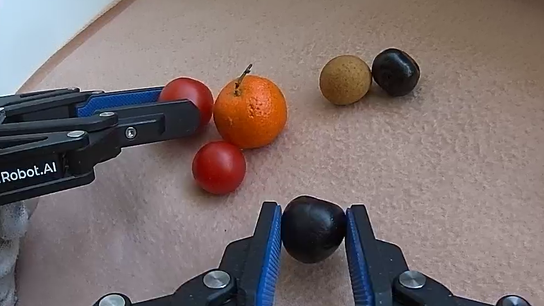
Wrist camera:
Would it be incorrect to say the dark plum sits farther from the lens than the brown round fruit at <345, 79>?
yes

Under the rule 'ignore the dark plum unless it is the farther of it and the brown round fruit at <345, 79> from the lens', is the dark plum ignored?
yes

